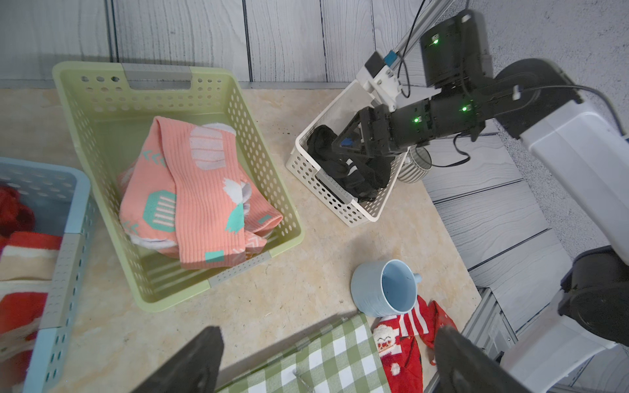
To center the gripper on the green basket at (114, 96), go left or right? Tell me briefly. -> Left, no doubt.
For the gripper to line up with the green basket at (114, 96), what vertical move in the gripper's frame is needed? No need to be exact. Tell me briefly. -> 8 centimetres up relative to the gripper axis.
From this vantage point, how far off is the green basket at (114, 96)? No need to be exact. Tell me briefly. -> About 30 centimetres.
